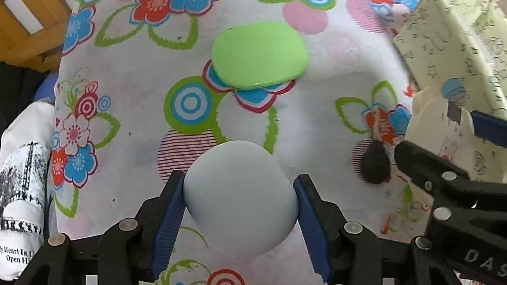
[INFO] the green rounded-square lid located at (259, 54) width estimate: 3.7 inches
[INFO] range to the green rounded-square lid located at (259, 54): 9.4 inches
